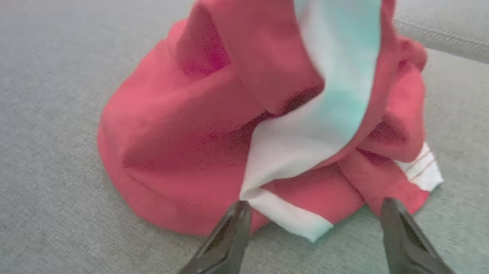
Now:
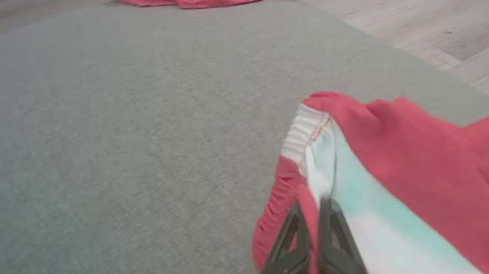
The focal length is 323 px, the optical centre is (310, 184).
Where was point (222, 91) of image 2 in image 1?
[76, 39]
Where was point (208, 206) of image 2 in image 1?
[65, 112]
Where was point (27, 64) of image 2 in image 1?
out of view
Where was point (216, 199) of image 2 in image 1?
[73, 106]
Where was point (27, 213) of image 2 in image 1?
out of view
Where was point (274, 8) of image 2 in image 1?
out of view
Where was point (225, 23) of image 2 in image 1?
out of view
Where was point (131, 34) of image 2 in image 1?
out of view
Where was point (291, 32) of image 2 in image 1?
out of view
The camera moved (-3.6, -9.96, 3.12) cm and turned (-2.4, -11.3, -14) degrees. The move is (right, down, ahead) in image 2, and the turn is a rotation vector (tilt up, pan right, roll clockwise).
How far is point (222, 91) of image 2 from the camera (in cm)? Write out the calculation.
Match in image 1: (76, 39)
Lens distortion: too large to triangulate
Depth by eye ~ 26.5 cm
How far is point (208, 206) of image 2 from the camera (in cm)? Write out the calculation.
Match in image 1: (65, 112)
Lens distortion: small
Corrected for the turn = (65, 112) rotated by (2.4, 11.3, 14) degrees = (173, 62)
Parallax in y = 62 - 206 = -144 px
Pixels from centre = 62 - 184 = -122 px
Depth = (focal length * move down - pixels from centre * move ahead) / parallax = (323 * (-9.96) - (-122) * 3.12) / (-144) = (-3217.08 - (-380.64)) / (-144) = -2836.44 / (-144) = 19.7 cm
